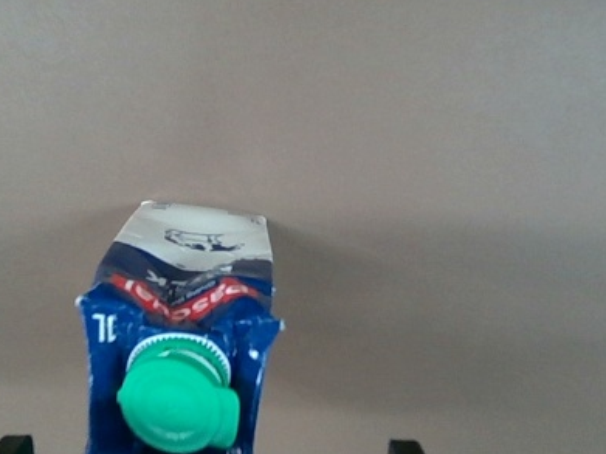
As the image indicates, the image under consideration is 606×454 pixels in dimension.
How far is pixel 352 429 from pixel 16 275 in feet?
0.76

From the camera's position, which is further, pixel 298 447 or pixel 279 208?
pixel 298 447

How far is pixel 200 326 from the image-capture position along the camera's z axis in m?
0.18

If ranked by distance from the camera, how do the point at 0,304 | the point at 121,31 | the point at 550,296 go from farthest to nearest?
1. the point at 550,296
2. the point at 0,304
3. the point at 121,31

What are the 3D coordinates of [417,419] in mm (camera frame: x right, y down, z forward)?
(73, 124, 391)

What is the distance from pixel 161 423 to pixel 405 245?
0.747 ft

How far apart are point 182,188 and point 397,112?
133 mm

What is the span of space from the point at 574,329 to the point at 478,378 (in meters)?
0.07

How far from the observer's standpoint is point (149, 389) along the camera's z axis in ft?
0.55

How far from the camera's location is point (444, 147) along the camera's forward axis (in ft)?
1.18

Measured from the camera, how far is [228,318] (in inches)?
7.37

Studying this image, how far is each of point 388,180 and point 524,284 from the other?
0.11 m

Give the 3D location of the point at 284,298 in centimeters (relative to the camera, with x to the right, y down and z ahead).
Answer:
(-1.2, 4.4, 36.8)

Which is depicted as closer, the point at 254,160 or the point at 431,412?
the point at 254,160

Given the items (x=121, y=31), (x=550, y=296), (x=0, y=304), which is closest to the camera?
(x=121, y=31)

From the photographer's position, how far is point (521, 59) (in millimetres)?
354

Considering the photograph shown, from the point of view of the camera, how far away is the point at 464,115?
1.172 feet

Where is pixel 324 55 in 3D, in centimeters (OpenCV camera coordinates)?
(1.2, -9.7, 34.3)

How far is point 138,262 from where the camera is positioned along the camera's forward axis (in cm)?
22.1

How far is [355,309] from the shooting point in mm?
373

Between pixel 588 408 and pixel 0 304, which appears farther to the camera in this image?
pixel 588 408

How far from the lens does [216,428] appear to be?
0.17 meters

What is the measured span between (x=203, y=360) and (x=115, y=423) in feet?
0.12
